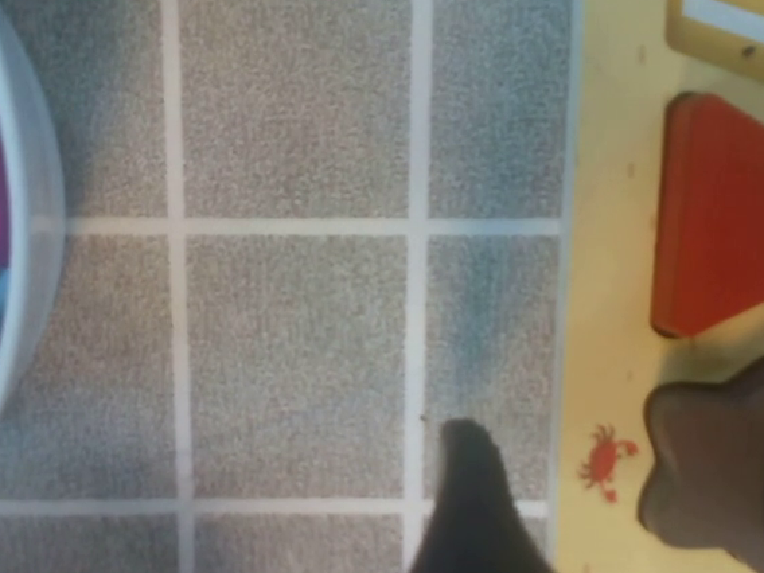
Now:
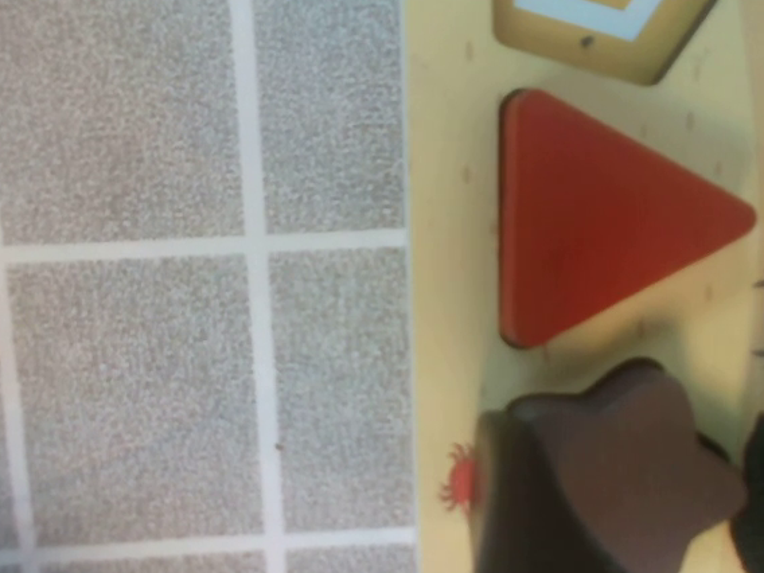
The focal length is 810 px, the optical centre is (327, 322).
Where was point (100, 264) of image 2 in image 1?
[271, 239]
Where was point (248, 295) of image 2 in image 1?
[405, 274]
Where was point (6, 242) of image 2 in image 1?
[187, 214]
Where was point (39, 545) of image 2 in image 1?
[195, 496]
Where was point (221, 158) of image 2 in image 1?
[391, 144]
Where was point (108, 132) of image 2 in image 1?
[288, 116]
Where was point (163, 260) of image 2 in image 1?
[329, 237]
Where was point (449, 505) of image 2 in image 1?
[588, 482]
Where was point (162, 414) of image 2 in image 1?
[316, 382]
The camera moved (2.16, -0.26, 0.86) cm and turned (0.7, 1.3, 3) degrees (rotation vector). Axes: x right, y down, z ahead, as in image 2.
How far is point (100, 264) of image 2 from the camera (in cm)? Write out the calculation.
Same point in image 1: (271, 239)
Lens distortion: small
Corrected for the turn = (271, 239) rotated by (-0.7, -1.3, -3) degrees = (249, 252)
Shift in x = 249 - 100 = 149 px
Pixels from centre = 249 - 327 = -78 px
Depth = (focal length * move right - pixels from centre * move ahead) / shift = (810 * 2.16 - (-78) * 0.86) / 149 = (1749.6 - (-67.08)) / 149 = 1816.68 / 149 = 12.2 cm
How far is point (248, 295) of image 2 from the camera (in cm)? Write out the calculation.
Same point in image 1: (405, 274)
Lens distortion: small
Corrected for the turn = (405, 274) rotated by (-0.7, -1.3, -3) degrees = (384, 280)
Shift in x = 384 - 248 = 136 px
Pixels from centre = 384 - 327 = 57 px
Depth = (focal length * move right - pixels from centre * move ahead) / shift = (810 * 2.16 - 57 * 0.86) / 136 = (1749.6 - 49.02) / 136 = 1700.58 / 136 = 12.5 cm
